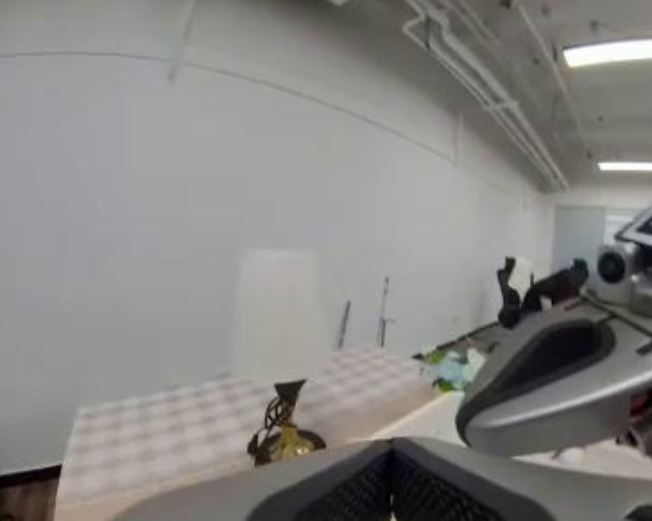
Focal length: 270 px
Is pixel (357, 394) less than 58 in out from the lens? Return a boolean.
True

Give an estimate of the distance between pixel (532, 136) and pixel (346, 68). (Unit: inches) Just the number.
92.8

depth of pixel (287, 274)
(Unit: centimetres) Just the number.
35.7

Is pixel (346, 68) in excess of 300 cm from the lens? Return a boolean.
False

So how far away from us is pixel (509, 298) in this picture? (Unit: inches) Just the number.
91.7

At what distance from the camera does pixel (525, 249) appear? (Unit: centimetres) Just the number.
355.8

